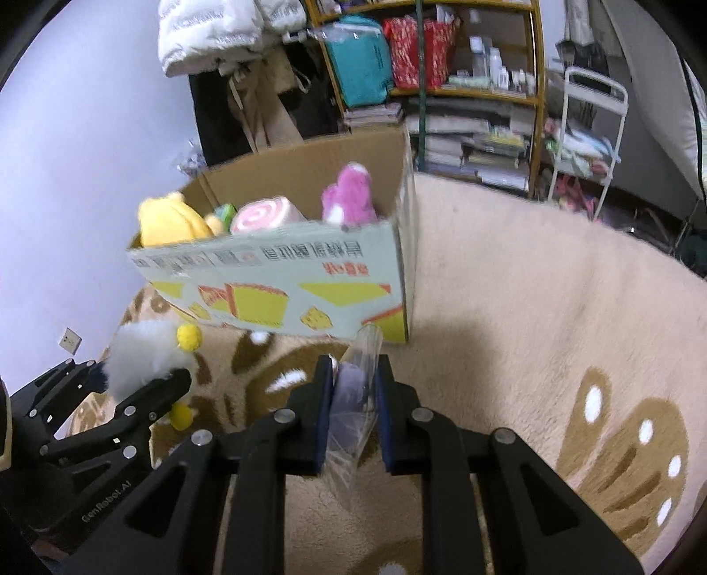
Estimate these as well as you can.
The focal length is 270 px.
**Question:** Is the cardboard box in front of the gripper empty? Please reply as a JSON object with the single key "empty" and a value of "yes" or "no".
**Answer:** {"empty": "no"}

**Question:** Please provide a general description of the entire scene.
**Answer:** The view shows a robotic gripper above a soft beige surface decorated with brown paw-like patterns, with a clear plastic-like item between its fingers. An open cardboard box containing plush toys stands ahead, and a second black robotic arm is visible on the left. Shelves holding assorted household items, hanging garments and a small white rack are in the background.

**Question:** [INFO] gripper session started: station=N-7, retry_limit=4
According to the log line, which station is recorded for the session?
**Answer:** The recorded station is N-7.

**Question:** Depth estimate for the pink swirl roll cushion at (265, 215), please. Give it in m. Just the number.
**Answer:** 0.249

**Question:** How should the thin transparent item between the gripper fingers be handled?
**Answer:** Gently, with a light grip.

